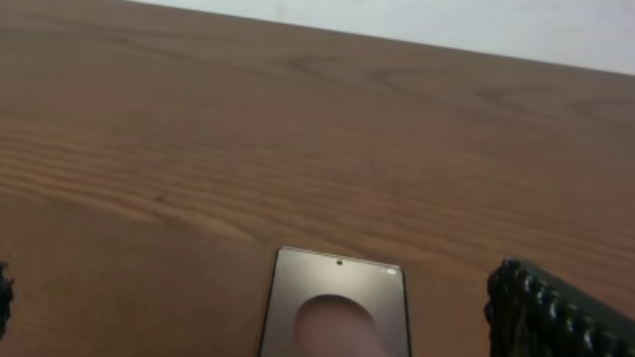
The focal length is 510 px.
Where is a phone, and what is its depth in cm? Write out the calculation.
Pixel: (335, 338)
Edge pixels: (264, 319), (407, 319)
Apparent size = 407 - 264 = 143 px
Actual size ≈ 7.6 cm
Distance from the camera = focal length * actual size / apparent size = 510 * 7.6 / 143 = 27.1 cm
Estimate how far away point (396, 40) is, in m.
0.607
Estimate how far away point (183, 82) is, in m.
0.480
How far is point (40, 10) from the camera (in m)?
0.589
